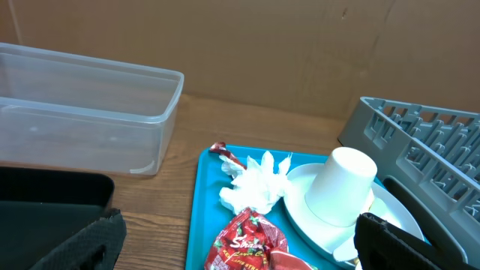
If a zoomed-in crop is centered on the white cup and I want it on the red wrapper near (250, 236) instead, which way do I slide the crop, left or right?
Left
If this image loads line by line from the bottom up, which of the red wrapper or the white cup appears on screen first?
The red wrapper
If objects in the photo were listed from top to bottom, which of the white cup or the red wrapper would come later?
The red wrapper
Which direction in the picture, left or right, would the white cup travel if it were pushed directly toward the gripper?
Left
